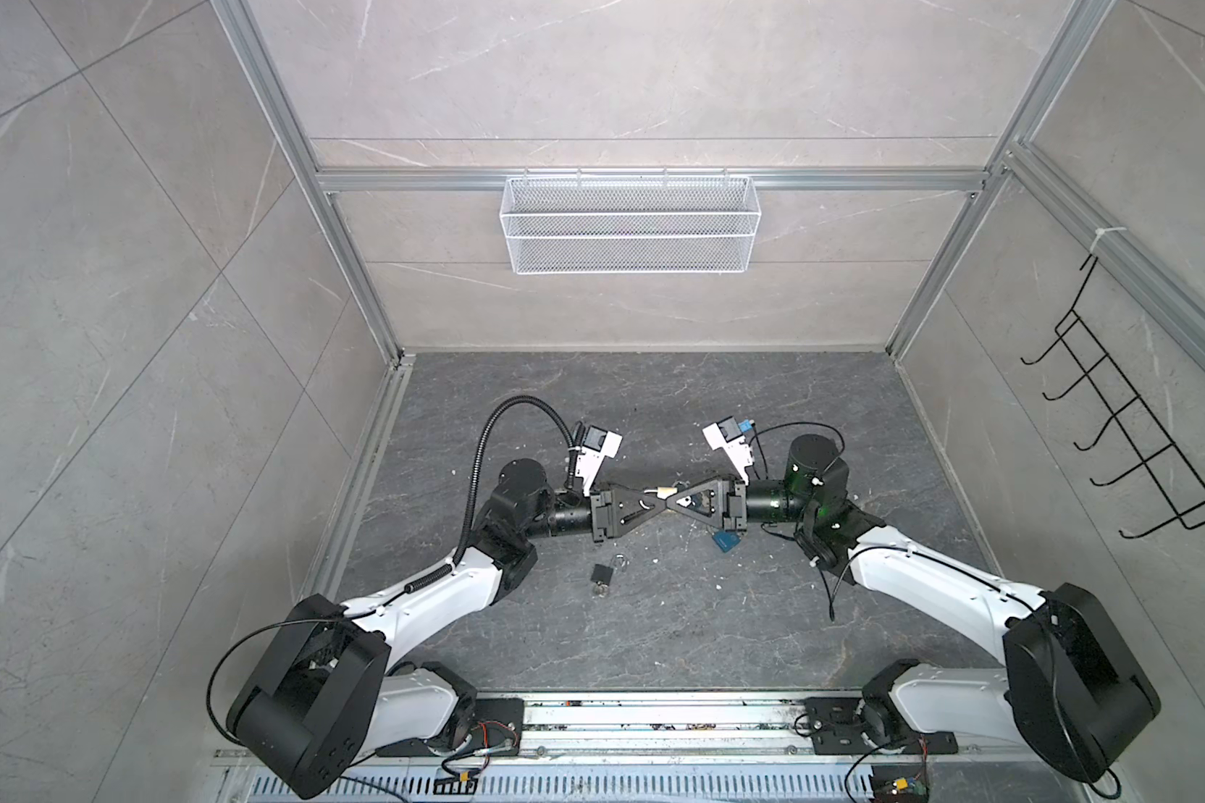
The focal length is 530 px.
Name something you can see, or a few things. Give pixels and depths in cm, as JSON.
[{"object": "teal blue padlock", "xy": [725, 541], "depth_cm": 91.9}, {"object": "black wire hook rack", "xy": [1130, 433], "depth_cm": 69.8}, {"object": "white slotted cable duct", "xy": [358, 784], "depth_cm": 71.0}, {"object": "aluminium mounting rail", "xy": [646, 726], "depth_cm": 76.4}, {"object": "black padlock", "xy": [602, 574], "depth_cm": 89.1}, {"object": "white wire mesh basket", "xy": [542, 234], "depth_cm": 95.6}]
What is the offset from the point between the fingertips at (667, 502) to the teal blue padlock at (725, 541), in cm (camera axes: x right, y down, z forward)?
11.8, 10.8, 19.9
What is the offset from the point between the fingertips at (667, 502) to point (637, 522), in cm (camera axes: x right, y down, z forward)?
-4.1, 2.3, -2.0
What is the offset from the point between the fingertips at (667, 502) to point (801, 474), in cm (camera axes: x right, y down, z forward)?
15.3, -5.0, -8.7
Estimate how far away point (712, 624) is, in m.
0.847
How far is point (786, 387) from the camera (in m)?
1.170
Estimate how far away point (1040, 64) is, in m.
0.815
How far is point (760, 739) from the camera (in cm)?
74.2
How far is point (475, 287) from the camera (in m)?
1.131
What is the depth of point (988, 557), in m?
0.970
